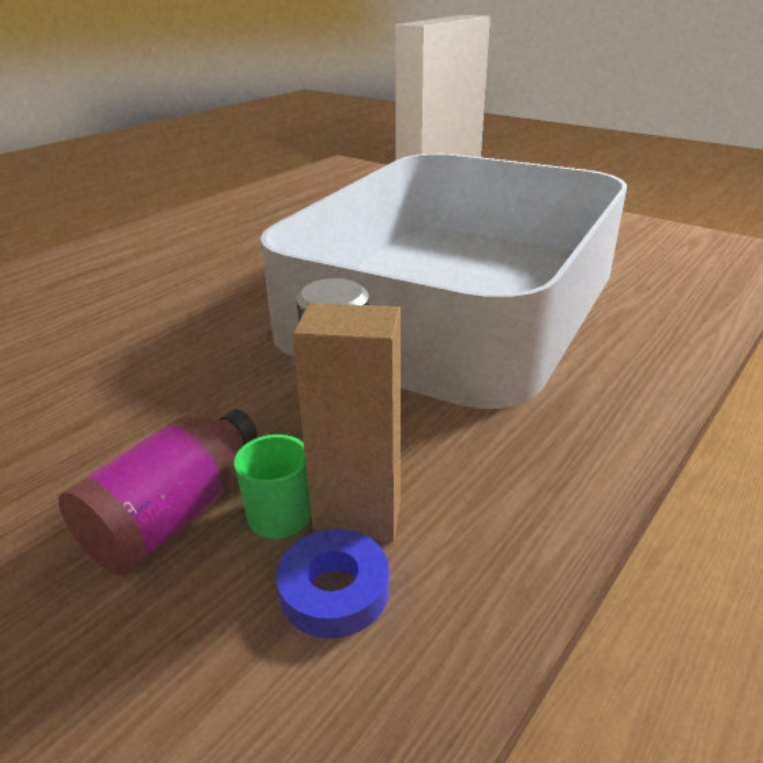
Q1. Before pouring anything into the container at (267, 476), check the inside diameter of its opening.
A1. 45 mm

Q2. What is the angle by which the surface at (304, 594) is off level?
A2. 0 deg

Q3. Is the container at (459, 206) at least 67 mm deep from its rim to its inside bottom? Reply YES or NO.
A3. YES

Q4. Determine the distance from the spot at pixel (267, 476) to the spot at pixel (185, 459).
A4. 65 mm

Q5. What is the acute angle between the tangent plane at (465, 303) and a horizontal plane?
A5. 90 deg

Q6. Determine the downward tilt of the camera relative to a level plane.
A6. 33 deg

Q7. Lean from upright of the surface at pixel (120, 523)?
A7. 35 deg

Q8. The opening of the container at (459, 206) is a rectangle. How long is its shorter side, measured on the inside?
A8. 286 mm

